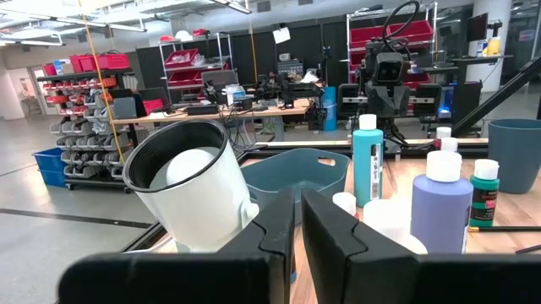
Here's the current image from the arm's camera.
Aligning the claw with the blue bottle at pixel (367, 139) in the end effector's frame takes 5.7 inches right and 3.0 inches down.
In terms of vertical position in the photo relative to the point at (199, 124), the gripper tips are further down.
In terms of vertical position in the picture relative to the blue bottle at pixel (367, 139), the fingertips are further down.
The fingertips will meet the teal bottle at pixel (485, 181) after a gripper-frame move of 11.4 inches right, 4.4 inches down and 9.9 inches forward.
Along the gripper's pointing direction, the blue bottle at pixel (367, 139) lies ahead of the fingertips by 13.2 inches.
